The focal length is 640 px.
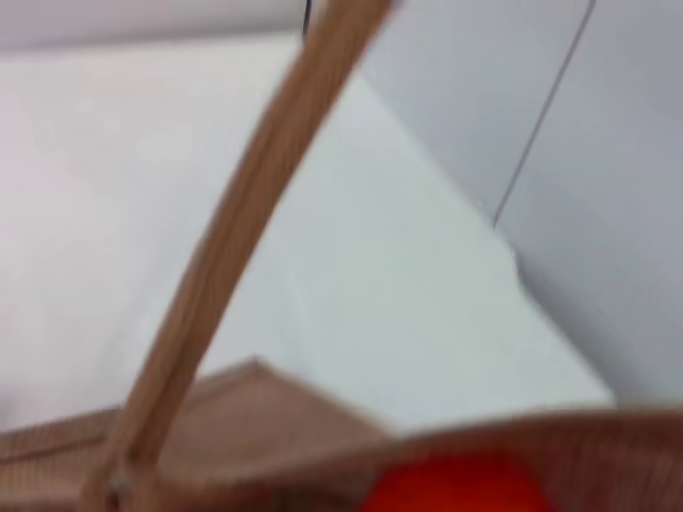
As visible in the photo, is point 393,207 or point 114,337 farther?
point 393,207

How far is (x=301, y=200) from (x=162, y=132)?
0.470 feet

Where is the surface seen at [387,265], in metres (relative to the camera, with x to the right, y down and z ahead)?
(0.031, 0.006, 0.513)

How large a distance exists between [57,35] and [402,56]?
0.351 meters

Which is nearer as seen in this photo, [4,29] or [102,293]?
[102,293]

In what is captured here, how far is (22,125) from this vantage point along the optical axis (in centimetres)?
55.8

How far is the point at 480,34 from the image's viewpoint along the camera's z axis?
55.7 centimetres

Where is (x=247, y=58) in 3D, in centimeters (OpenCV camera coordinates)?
(-11.0, -21.6, 70.4)

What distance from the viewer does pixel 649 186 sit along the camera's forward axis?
17.76 inches

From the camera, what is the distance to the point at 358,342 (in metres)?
0.452

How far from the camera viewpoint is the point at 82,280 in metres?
0.447

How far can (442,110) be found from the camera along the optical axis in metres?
0.627

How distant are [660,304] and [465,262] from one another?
0.146m

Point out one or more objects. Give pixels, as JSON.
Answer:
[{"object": "handle", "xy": [257, 213]}, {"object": "orange", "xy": [459, 490]}]

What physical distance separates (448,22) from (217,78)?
0.238m

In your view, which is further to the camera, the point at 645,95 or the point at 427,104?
the point at 427,104

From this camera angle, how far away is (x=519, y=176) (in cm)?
55.7

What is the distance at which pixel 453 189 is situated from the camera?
1.974 feet
